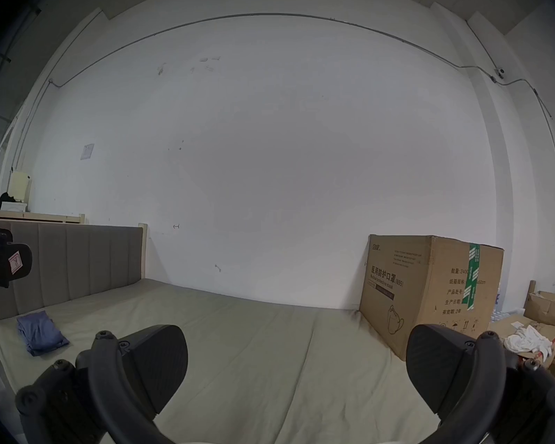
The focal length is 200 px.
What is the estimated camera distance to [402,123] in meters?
1.170

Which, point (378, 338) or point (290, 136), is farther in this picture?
point (290, 136)

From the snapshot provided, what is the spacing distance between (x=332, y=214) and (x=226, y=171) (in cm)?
72.5

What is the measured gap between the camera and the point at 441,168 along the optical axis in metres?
1.126

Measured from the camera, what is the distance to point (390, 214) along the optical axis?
1144 millimetres

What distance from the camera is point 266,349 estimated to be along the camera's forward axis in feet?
2.006

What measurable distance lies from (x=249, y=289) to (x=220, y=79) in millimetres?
1604

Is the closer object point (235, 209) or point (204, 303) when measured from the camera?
point (204, 303)

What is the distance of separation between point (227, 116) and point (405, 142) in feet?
4.244

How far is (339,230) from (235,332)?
82.0 centimetres

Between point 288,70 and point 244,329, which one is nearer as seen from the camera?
point 244,329

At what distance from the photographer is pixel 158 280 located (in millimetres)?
1216

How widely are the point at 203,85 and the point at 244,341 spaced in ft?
5.757

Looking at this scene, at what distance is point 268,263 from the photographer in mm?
1178

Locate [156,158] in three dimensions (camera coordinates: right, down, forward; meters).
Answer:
(-0.919, -0.484, 1.278)

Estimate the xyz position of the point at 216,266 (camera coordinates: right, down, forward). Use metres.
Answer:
(-0.388, 0.279, 1.197)

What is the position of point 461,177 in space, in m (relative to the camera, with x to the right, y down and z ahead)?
(1.477, -0.399, 1.108)

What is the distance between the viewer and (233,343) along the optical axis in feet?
2.062

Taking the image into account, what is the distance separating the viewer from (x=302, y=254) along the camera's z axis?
117.0cm

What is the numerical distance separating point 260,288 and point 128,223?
1124 mm

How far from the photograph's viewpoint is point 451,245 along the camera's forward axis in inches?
20.95

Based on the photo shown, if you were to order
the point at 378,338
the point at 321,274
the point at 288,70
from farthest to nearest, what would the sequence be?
the point at 288,70, the point at 321,274, the point at 378,338

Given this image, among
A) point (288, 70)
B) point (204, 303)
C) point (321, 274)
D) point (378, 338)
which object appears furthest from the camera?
point (288, 70)
